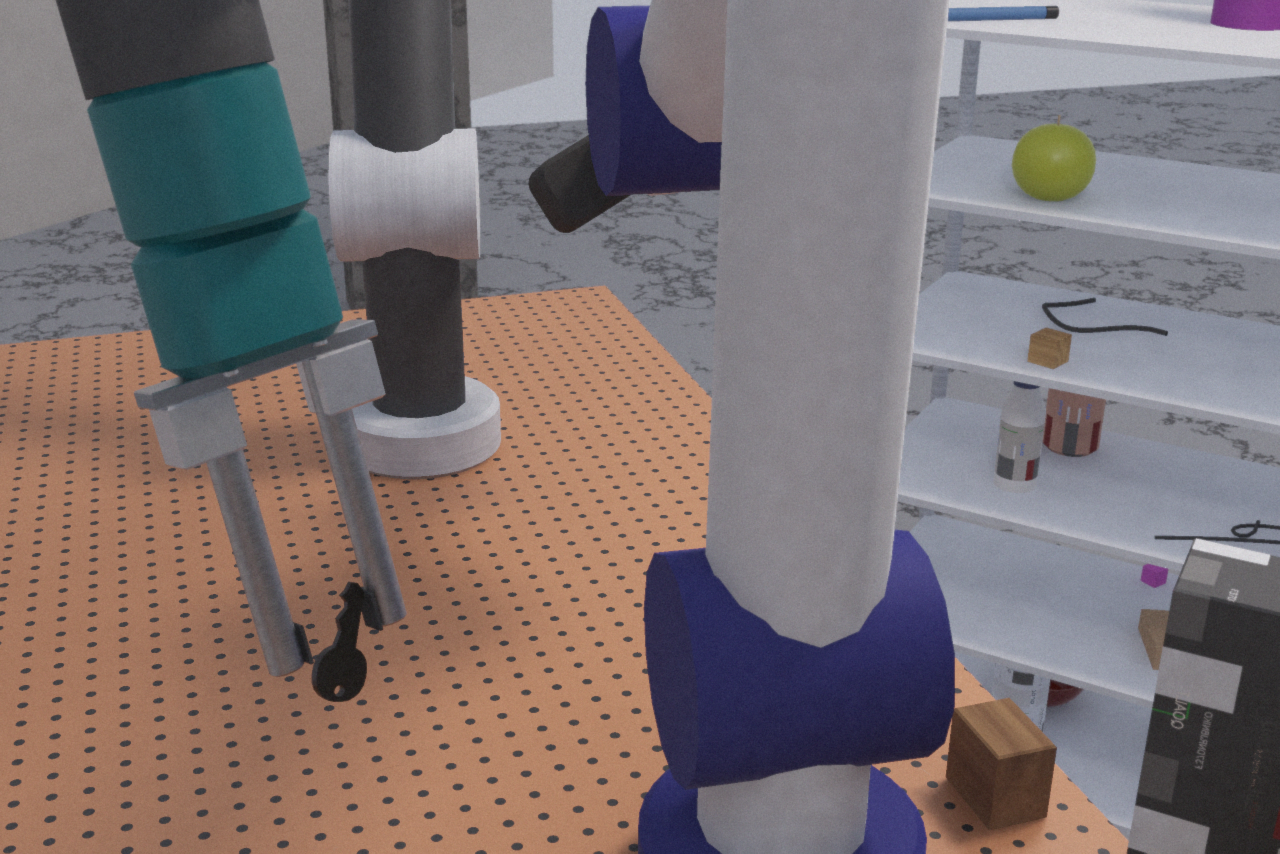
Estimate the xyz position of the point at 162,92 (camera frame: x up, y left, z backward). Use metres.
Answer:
(0.103, 0.146, -0.455)

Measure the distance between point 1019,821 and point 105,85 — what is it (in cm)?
47.0

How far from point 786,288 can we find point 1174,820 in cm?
21.3

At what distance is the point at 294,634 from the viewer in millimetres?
520

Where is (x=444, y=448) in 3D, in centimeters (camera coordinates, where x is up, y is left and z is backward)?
(-1.4, 12.5, -94.7)

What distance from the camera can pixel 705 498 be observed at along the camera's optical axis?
933 millimetres

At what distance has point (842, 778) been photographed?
55.5 cm

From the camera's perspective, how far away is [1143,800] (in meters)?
0.484

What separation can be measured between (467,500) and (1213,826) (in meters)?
0.545

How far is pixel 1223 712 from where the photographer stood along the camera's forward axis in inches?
18.08

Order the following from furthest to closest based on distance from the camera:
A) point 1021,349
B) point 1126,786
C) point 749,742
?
1. point 1126,786
2. point 1021,349
3. point 749,742

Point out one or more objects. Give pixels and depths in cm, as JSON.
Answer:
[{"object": "block", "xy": [1000, 763], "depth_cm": 62.9}]

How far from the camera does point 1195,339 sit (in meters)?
1.666

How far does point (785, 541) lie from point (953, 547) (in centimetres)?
148.6

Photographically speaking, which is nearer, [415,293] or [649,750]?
[649,750]

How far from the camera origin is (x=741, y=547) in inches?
20.32

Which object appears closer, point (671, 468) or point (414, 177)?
point (414, 177)

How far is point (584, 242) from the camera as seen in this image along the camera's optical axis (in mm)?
3784
